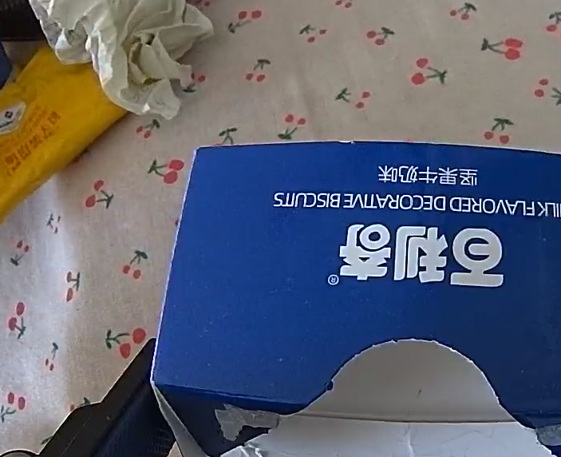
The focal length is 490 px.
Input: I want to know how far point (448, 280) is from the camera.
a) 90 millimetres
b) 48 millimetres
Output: a)
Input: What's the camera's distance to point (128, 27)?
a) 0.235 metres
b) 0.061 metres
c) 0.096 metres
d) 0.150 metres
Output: a)
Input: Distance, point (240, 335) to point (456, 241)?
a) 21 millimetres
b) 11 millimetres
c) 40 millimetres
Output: c)
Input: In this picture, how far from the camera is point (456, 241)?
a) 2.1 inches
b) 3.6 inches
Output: b)
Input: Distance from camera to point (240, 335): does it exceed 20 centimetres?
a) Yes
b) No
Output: b)
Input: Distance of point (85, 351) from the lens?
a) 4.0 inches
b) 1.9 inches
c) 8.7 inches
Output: c)
